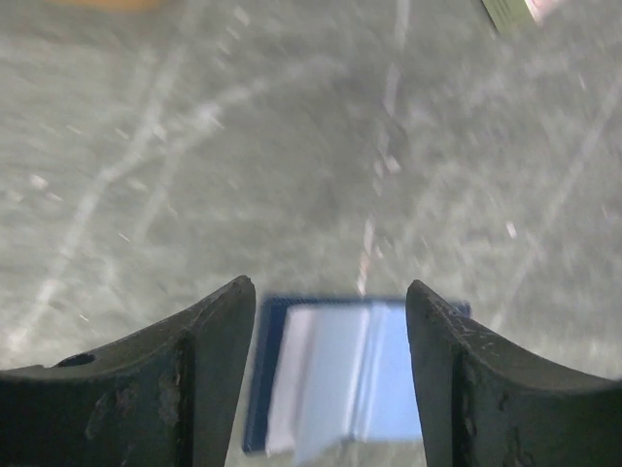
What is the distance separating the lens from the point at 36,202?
234mm

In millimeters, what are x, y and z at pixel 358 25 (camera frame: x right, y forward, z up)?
(30, 266, 132)

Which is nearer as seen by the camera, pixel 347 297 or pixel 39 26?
pixel 39 26

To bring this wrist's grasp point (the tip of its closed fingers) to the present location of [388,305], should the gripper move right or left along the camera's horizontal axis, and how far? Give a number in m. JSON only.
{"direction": "right", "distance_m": 0.047}

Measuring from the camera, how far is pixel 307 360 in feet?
0.876

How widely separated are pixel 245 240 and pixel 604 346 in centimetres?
32.9

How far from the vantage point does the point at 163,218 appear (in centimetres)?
25.1

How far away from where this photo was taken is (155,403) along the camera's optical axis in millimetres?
74

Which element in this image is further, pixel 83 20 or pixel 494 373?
pixel 83 20

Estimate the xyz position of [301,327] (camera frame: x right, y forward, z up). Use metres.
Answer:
(-0.005, 0.261, -0.058)

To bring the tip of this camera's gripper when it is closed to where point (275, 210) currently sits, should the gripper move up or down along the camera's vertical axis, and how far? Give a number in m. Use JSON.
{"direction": "up", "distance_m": 0.033}

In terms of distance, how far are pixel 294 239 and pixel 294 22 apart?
133 mm

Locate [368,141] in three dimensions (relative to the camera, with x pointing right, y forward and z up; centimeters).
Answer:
(3.9, 27.6, 6.1)

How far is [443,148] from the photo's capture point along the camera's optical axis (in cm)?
29.0

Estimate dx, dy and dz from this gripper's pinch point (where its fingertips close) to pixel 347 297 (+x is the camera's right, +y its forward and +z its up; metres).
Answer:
(0.018, 0.135, -0.025)

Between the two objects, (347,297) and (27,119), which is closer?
(27,119)

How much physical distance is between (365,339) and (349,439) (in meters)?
0.078

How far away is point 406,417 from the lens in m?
0.293

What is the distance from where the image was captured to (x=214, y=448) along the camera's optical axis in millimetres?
107

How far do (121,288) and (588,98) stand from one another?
1.199ft

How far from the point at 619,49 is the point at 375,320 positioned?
0.977ft

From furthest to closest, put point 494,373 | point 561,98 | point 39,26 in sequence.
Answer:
point 561,98 > point 39,26 > point 494,373

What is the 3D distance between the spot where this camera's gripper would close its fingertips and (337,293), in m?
0.135

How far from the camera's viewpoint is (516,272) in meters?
0.318

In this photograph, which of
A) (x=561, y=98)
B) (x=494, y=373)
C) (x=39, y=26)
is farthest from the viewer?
(x=561, y=98)

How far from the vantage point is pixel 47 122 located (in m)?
0.231

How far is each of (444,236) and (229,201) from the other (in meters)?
0.152
